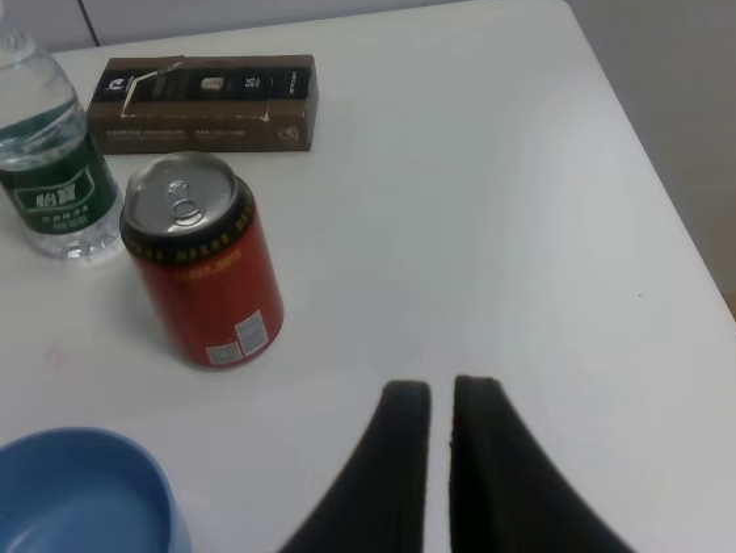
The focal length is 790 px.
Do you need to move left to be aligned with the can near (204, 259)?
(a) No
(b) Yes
b

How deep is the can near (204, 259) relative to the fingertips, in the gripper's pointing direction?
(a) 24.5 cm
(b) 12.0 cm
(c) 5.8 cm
a

